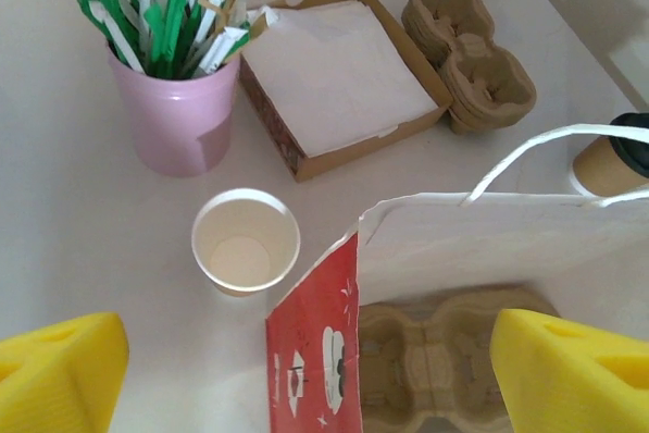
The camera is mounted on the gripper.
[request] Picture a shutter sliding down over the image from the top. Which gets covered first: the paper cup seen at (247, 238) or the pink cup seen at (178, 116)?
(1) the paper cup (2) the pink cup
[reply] 2
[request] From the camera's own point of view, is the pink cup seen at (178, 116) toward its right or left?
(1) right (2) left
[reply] 2
